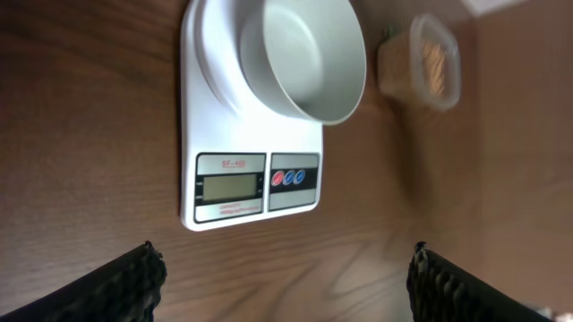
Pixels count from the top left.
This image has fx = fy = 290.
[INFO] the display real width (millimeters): 19
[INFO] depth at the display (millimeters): 240
